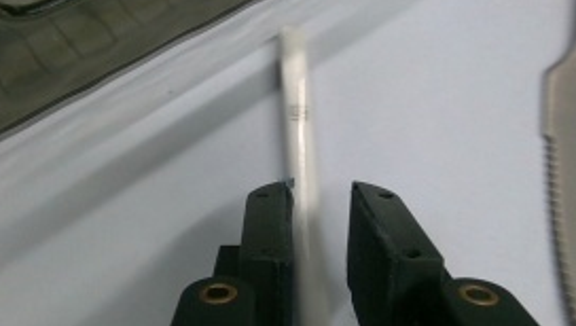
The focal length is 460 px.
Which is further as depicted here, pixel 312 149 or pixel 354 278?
pixel 312 149

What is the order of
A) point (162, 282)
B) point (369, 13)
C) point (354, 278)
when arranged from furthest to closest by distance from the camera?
point (369, 13) → point (162, 282) → point (354, 278)

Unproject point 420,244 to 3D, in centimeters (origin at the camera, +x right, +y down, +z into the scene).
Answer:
(2.2, 1.4, 7.6)

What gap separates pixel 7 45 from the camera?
102mm

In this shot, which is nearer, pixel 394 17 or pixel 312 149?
pixel 312 149

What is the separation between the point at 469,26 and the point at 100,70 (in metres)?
0.121

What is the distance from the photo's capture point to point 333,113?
140mm

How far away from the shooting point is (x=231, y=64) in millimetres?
144

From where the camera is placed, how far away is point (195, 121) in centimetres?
13.3

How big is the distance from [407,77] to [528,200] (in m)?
0.052

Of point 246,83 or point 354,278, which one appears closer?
point 354,278

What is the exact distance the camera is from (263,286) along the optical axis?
0.072 metres

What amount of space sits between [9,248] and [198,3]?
0.083m

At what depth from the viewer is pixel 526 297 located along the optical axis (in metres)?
0.119

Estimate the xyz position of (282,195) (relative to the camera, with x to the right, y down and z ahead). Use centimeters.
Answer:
(-0.1, 0.7, 9.5)

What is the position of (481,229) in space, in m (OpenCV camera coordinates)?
(0.054, 0.019, 0.127)

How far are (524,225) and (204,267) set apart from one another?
8.9 centimetres

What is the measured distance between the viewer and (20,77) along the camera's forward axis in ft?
0.362

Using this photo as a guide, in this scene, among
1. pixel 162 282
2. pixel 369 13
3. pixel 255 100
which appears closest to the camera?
pixel 162 282

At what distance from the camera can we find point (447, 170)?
0.442ft

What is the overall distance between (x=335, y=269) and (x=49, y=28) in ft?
0.278

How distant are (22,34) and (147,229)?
0.175 feet

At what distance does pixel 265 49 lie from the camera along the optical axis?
0.147 meters
